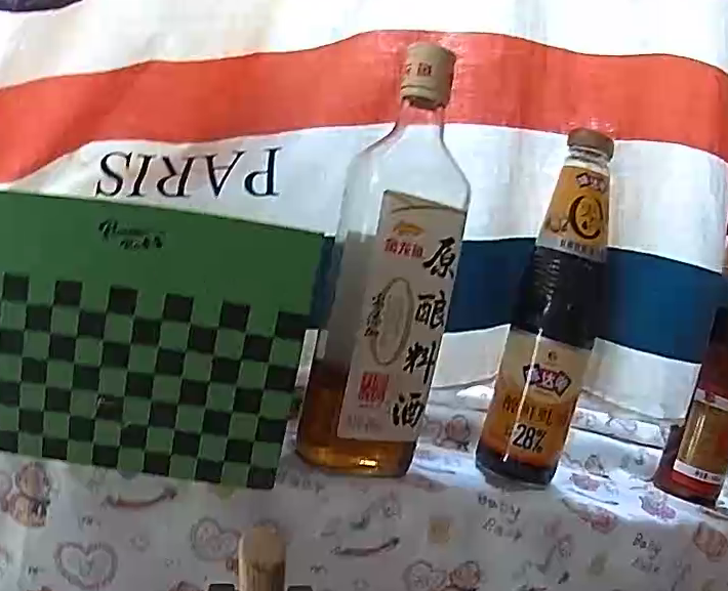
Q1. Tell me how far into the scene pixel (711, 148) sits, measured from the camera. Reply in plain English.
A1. From the viewpoint of this photo, pixel (711, 148) is 0.378 m away.

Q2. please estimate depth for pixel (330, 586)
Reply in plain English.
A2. The z-distance from the camera to pixel (330, 586) is 0.337 m.

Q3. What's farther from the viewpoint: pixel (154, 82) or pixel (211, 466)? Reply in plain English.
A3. Of pixel (154, 82) and pixel (211, 466), the one with the larger depth is pixel (154, 82).

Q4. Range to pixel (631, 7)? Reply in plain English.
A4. The distance from the camera to pixel (631, 7) comes out to 0.395 m.

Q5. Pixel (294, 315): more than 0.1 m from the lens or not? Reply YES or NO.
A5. YES

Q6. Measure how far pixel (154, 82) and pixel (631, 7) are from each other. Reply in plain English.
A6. The straight-line distance between pixel (154, 82) and pixel (631, 7) is 0.331 m.

